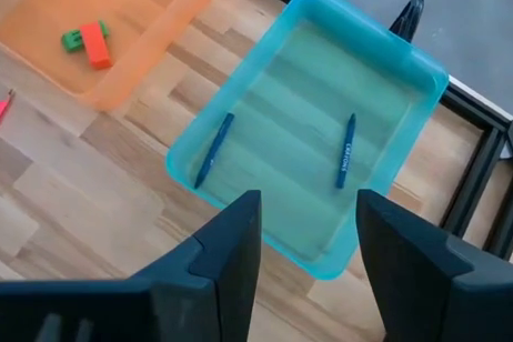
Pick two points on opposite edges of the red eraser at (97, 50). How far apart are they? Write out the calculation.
Real size ≈ 5.1 cm
Endpoints: (89, 23), (102, 68)
Size in pixels = √((102 - 89)² + (68 - 23)²) = 47 px
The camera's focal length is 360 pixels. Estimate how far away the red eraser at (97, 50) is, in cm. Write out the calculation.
Depth = focal length · real size / size in pixels = 360 · 5.1 / 47 = 39.1 cm
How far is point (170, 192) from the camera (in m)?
0.376
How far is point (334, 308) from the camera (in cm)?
36.7
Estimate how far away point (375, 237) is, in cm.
9.1
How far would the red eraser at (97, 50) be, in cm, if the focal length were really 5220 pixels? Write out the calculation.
Depth = focal length · real size / size in pixels = 5220 · 5.1 / 47 = 566.4 cm
